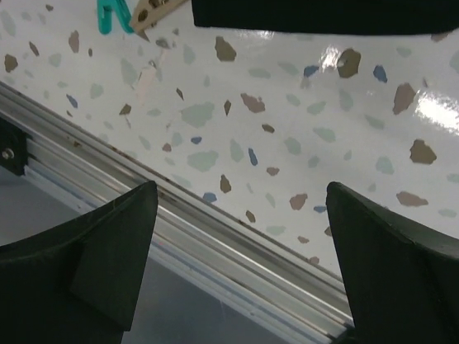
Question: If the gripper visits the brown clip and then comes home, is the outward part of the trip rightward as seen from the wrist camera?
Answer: No.

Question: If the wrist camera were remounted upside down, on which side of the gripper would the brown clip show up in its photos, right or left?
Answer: Right.

